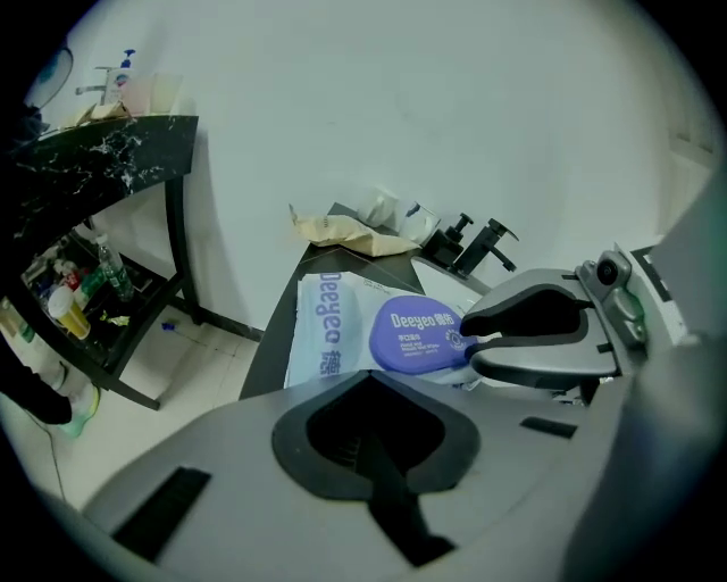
- What depth would a depth sensor at the camera report for the black faucet near (487,242)?
- 0.386 m
- Which is closer to the camera if you compare the surface at (404,262) and the lid near (411,333)?
- the lid near (411,333)
- in the picture how much farther away the surface at (416,287) is than the surface at (320,309)
- 0.149 m
- Between the surface at (407,280) and the surface at (244,390), which is nearer the lens?
- the surface at (244,390)
- What's the z-distance of the surface at (386,167) from the camera?
- 0.338 m
- The surface at (340,175) is how far from the camera?
- 0.348 m
